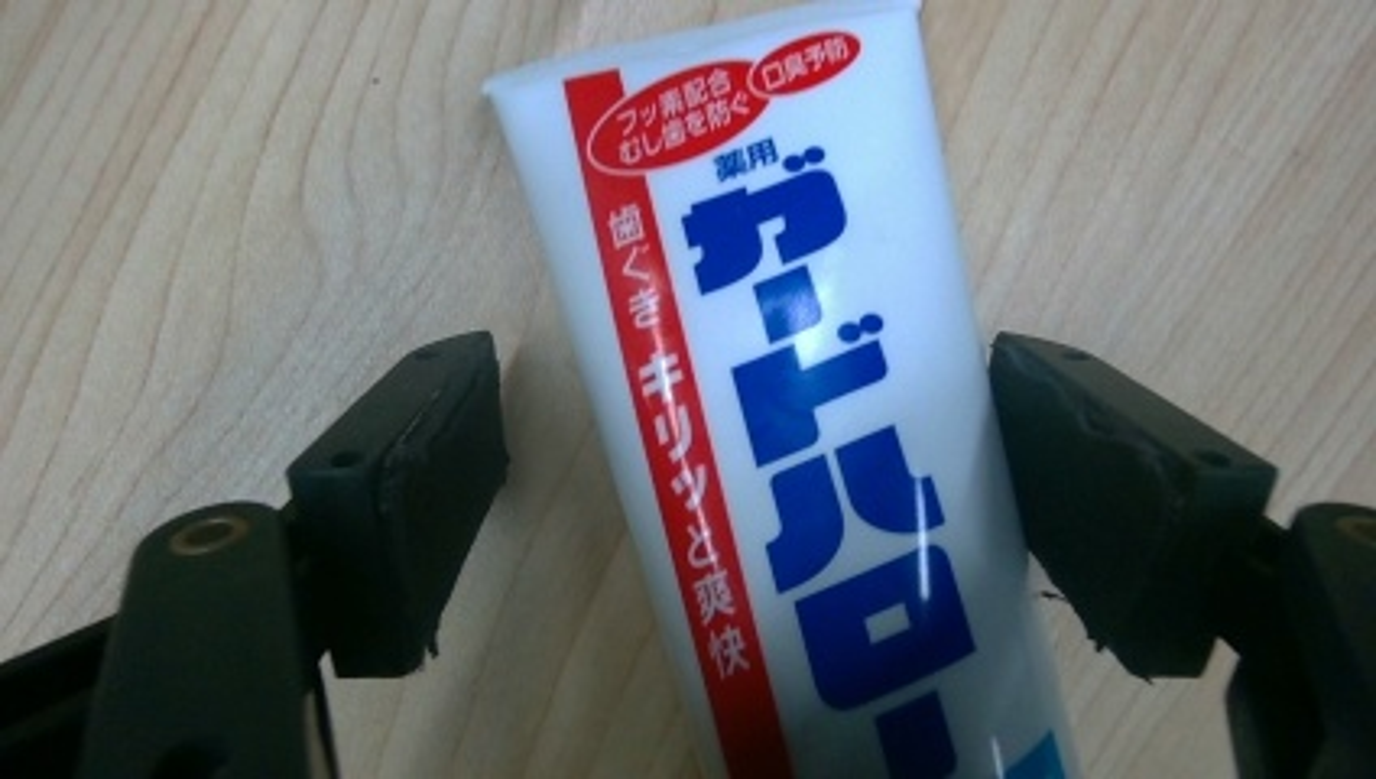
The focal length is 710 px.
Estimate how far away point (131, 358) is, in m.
0.10
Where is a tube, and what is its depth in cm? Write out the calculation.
Pixel: (796, 439)
Endpoints: (611, 458), (986, 379)
Size in pixels = sqrt((986 - 611)^2 + (458 - 379)^2) = 383 px
Actual size ≈ 4.4 cm
Distance from the camera = focal length * actual size / size in pixels = 710 * 4.4 / 383 = 8.2 cm
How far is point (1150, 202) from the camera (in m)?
0.10
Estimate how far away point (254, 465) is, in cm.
10.5
